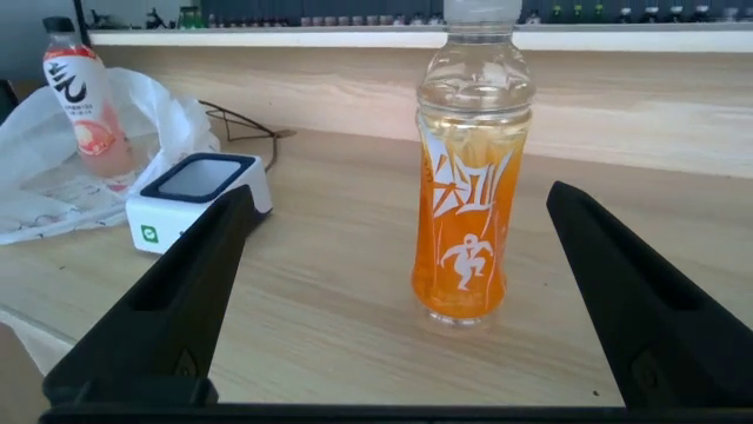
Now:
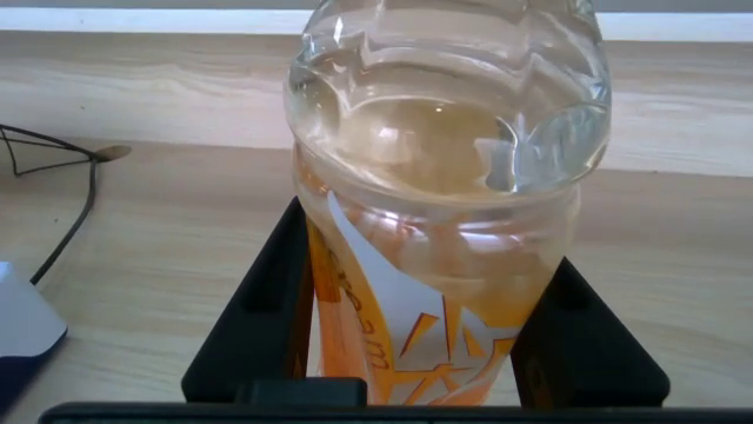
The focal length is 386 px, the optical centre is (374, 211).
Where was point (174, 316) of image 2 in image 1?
[331, 212]
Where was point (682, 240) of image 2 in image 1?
[715, 212]
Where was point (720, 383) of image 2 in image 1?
[701, 283]
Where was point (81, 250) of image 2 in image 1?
[273, 179]
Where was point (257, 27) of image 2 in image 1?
[402, 45]
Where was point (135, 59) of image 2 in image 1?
[312, 70]
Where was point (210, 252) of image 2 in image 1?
[352, 187]
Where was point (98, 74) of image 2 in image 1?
[286, 80]
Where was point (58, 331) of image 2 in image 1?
[270, 205]
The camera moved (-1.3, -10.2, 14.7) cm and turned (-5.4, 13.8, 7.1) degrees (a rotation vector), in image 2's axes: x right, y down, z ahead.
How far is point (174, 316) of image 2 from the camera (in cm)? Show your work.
Same point in image 1: (331, 212)
Lens distortion: small
With the camera's turn undone = (331, 212) rotated by (5.4, -13.8, -7.1) degrees = (230, 186)
Shift in y = 186 - 316 = -130 px
Pixels from centre = 186 - 211 = -25 px
Depth = (focal length · move down - pixels from centre · move ahead) / shift = (386 · (-10.2) - (-25) · 14.7) / (-130) = (-3937.2 - (-367.5)) / (-130) = -3569.7 / (-130) = 27.5 cm
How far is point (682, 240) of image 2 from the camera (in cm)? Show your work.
Same point in image 1: (715, 212)
Lens distortion: small
With the camera's turn undone = (715, 212) rotated by (5.4, -13.8, -7.1) degrees = (574, 147)
Shift in x = 574 - 682 = -108 px
Pixels from centre = 574 - 374 = 200 px
Depth = (focal length · move right - pixels from centre · move ahead) / shift = (386 · (-1.3) - 200 · 14.7) / (-108) = (-501.8 - 2940) / (-108) = -3441.8 / (-108) = 31.9 cm
